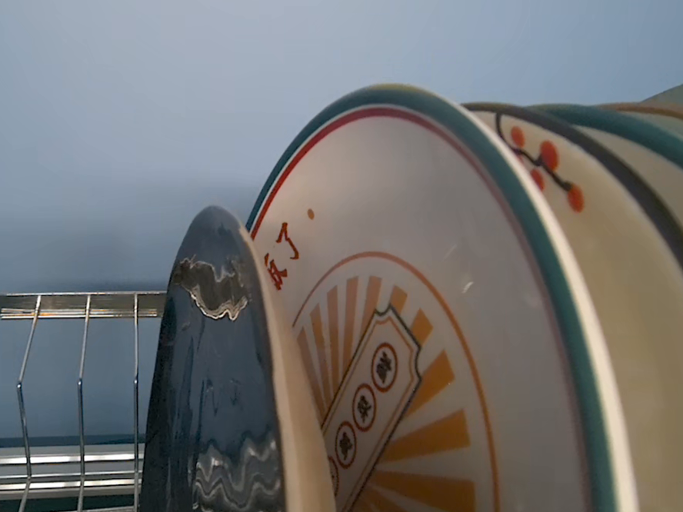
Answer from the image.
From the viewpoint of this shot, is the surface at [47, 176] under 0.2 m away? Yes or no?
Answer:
no
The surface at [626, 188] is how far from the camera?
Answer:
Around 10.5 cm.
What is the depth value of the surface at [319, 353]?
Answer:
Estimated at 16.2 cm.
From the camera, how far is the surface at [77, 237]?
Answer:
It's about 36.0 cm away.
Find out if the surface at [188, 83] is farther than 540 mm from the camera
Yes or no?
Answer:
no
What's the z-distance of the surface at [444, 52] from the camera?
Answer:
Maybe 37.2 cm.
